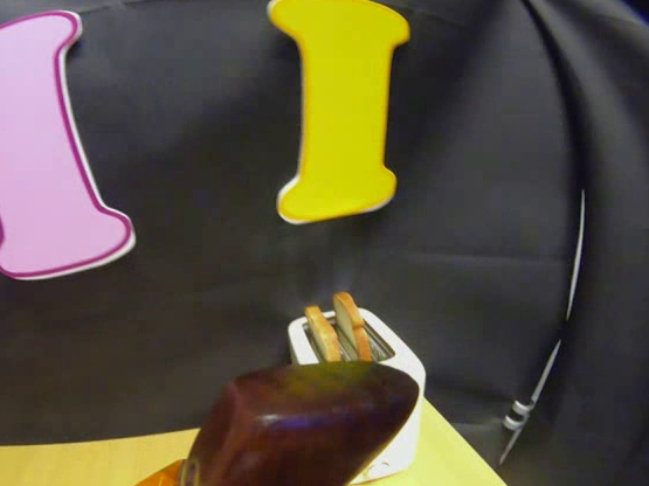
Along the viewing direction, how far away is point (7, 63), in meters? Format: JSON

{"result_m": 0.215}

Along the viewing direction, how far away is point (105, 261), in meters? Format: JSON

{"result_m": 0.317}

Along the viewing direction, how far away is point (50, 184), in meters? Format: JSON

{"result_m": 0.272}

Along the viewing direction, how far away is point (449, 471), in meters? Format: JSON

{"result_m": 0.371}

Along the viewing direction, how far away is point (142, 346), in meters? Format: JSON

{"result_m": 0.390}

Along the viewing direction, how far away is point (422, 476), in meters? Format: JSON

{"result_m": 0.370}

